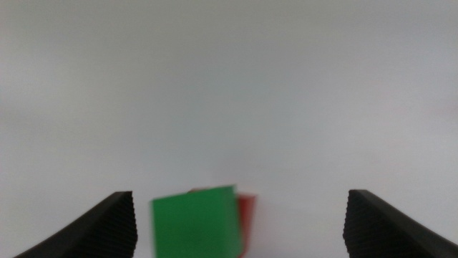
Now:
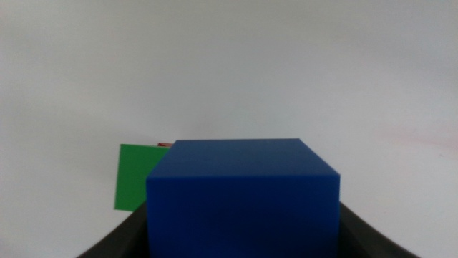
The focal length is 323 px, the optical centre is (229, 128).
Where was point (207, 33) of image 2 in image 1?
[205, 72]
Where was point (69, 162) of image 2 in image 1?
hidden
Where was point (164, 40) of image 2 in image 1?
[165, 91]
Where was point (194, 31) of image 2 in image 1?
[192, 74]
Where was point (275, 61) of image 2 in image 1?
[282, 78]
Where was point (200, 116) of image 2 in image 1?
[222, 156]
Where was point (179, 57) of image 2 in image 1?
[184, 104]
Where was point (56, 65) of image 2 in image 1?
[64, 148]
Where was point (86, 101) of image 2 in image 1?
[102, 175]
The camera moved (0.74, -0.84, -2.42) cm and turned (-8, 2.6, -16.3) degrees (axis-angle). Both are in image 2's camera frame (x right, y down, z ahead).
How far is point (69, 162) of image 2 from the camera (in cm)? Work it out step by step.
In image 1: hidden, so can't triangulate
Depth by eye ≈ 35.3 cm
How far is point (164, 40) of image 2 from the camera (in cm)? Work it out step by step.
In image 1: (165, 91)
Lens distortion: small
With the camera's turn undone = (165, 91) rotated by (8, -2.6, 16.3) degrees = (168, 25)
Parallax in y = 25 - 40 = -15 px
Pixels from centre = 25 - 128 = -103 px
Depth = (focal length × move down - pixels from centre × move ahead) / parallax = (323 × (-0.84) - (-103) × (-2.42)) / (-15) = (-271.32 - 249.26) / (-15) = -520.58 / (-15) = 34.7 cm
